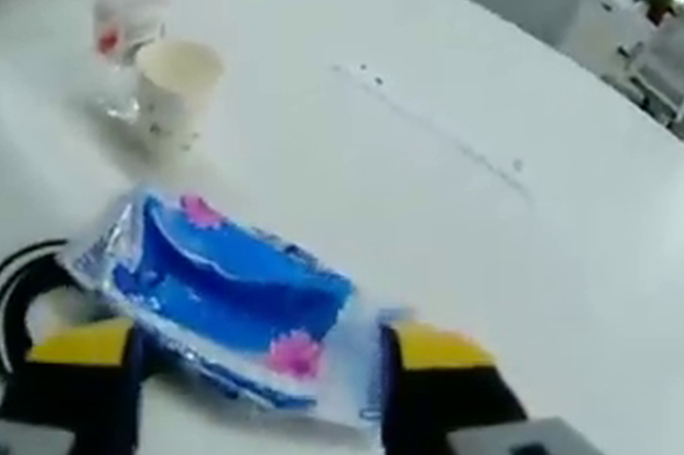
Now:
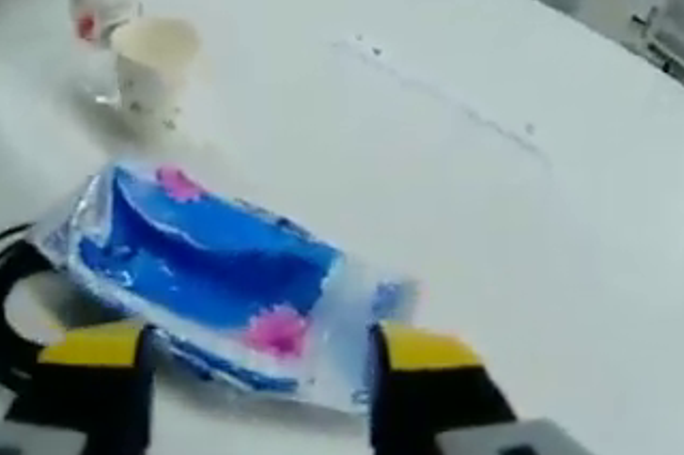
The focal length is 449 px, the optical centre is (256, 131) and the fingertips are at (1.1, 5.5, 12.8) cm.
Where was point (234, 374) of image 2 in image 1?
[258, 393]
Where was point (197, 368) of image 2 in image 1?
[224, 387]
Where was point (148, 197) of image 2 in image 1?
[174, 224]
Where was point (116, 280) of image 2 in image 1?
[147, 305]
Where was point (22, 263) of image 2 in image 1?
[42, 279]
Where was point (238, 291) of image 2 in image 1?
[259, 317]
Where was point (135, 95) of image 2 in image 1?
[155, 117]
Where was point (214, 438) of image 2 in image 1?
[235, 451]
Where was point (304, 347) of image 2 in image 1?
[319, 369]
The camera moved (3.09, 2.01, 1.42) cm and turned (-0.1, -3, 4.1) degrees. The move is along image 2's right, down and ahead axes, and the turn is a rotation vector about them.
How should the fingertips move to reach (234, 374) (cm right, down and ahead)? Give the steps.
In image 1: (258, 393)
Lens distortion: too large to triangulate
Depth by eye ≈ 18.6 cm
Right of the camera ≈ -1.0 cm
Down from the camera ≈ 11.3 cm
From the fingertips = (right, down, depth) - fingertips = (-1.0, 11.3, 18.6) - (1.1, 5.5, 12.8) = (-2.1, 5.8, 5.8) cm
Is that point where the fingertips would close? no
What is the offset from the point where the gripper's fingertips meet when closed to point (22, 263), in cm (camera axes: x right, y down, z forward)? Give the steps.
In image 1: (42, 279)
Lens distortion: too large to triangulate
Depth by eye ≈ 24.3 cm
Right of the camera ≈ -14.6 cm
Down from the camera ≈ 8.3 cm
From the fingertips = (right, down, depth) - fingertips = (-14.6, 8.3, 24.3) - (1.1, 5.5, 12.8) = (-15.7, 2.8, 11.5) cm
Is that point where the fingertips would close? no
